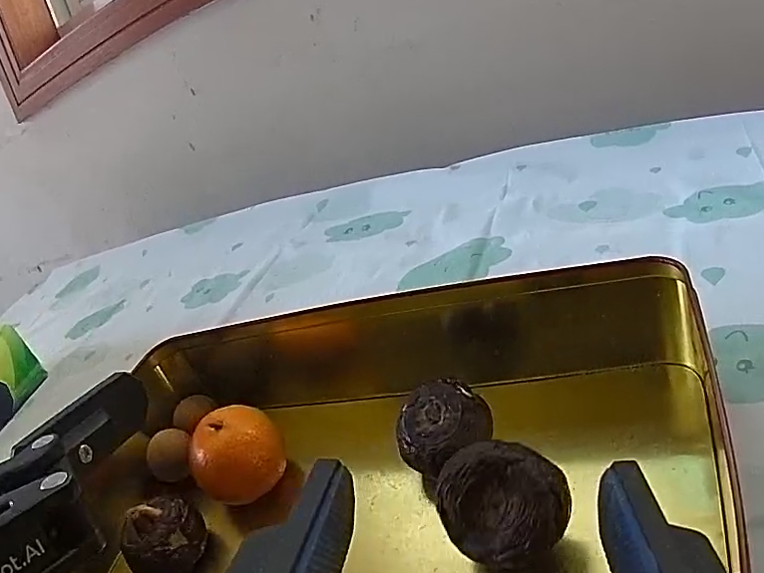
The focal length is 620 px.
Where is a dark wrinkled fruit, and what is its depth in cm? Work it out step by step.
Position in the image: (503, 498)
Endpoints: (437, 505), (570, 505)
Span in the image = 570 - 437 = 133 px
Physical span ~ 3.8 cm
Distance = focal length * physical span / span in the image = 620 * 3.8 / 133 = 17.7 cm
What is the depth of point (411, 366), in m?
0.251
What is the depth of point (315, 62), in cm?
59.3
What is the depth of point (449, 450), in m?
0.206
